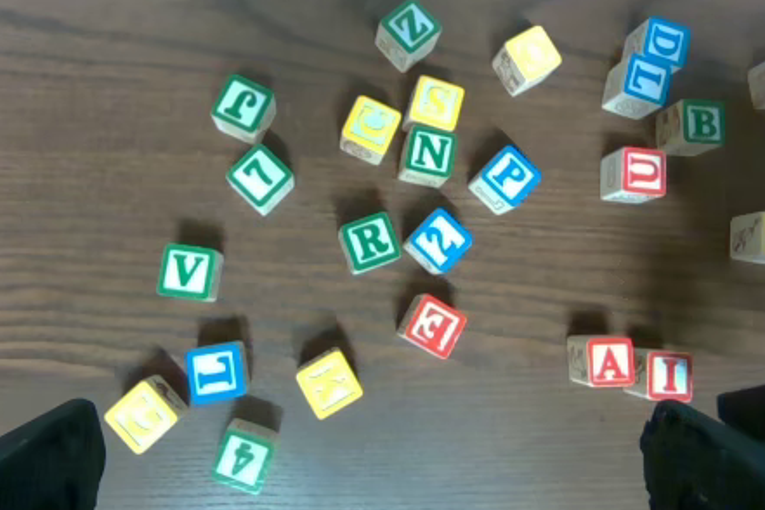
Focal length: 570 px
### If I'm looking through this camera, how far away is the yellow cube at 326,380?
Around 33.0cm

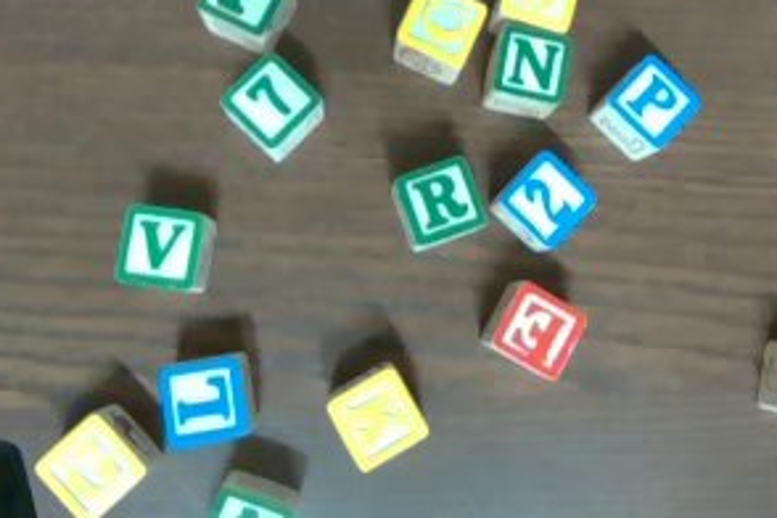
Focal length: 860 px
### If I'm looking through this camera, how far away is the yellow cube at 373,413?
Around 33.0cm

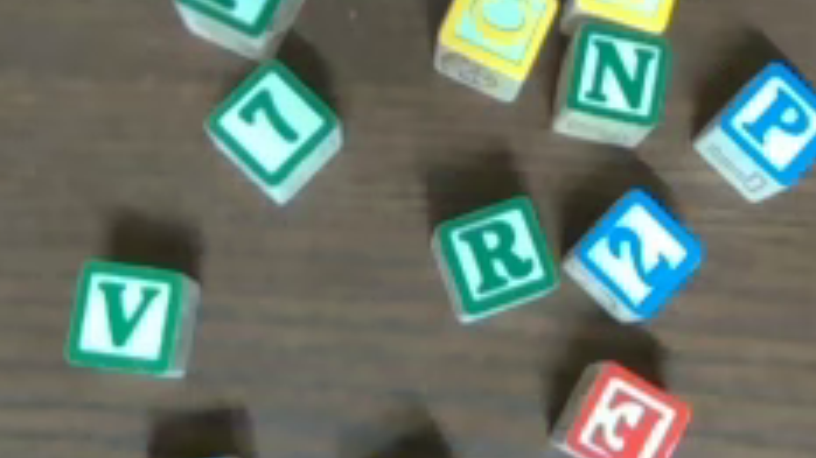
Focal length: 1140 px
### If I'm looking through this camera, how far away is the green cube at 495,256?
Around 34.3cm

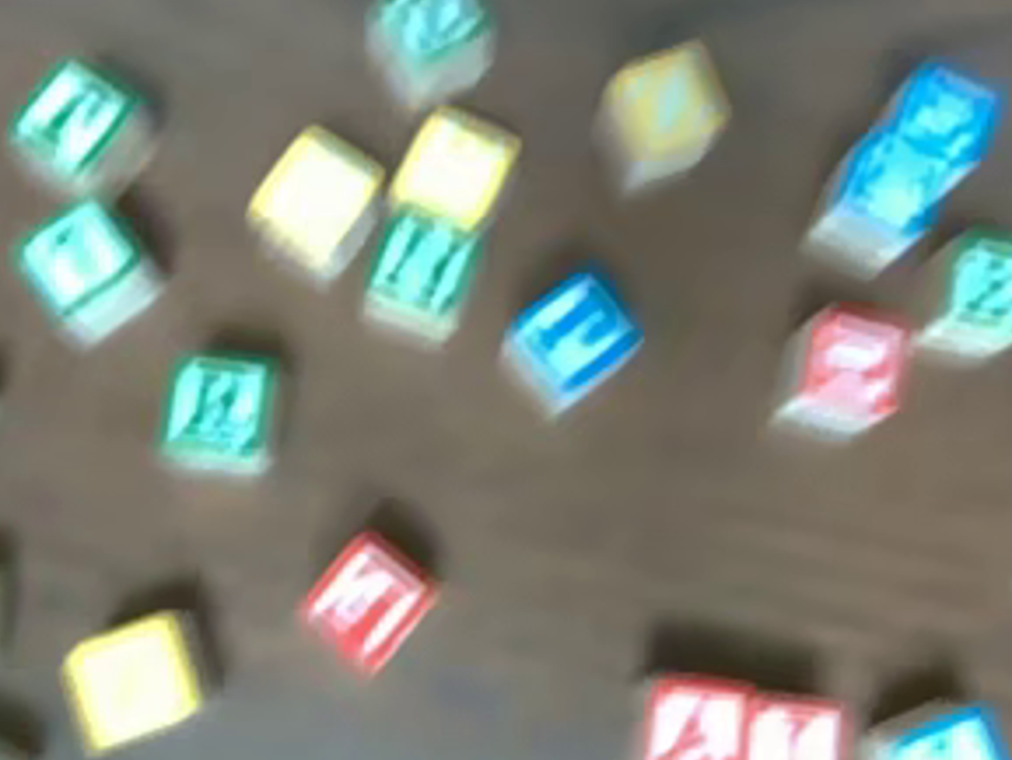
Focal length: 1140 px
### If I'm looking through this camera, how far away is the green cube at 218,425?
Around 34.7cm

